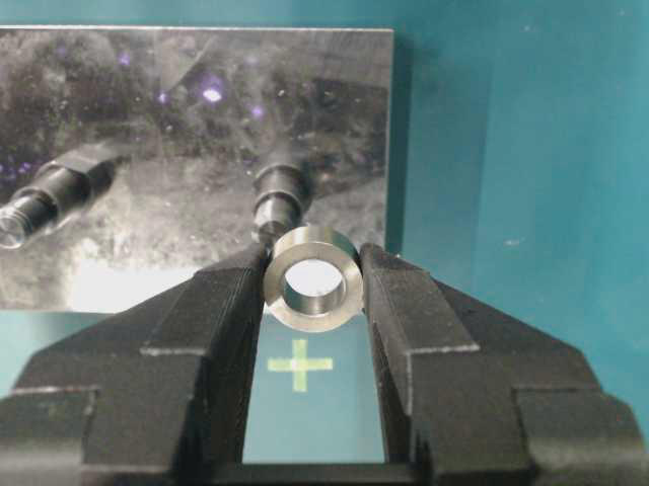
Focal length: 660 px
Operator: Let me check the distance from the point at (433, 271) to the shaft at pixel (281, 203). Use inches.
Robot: 4.0 in
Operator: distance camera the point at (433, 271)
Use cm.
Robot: 26.4 cm
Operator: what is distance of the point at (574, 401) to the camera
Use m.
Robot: 0.079 m
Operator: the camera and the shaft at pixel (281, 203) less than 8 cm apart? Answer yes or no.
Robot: no
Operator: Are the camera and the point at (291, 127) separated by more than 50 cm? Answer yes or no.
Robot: no
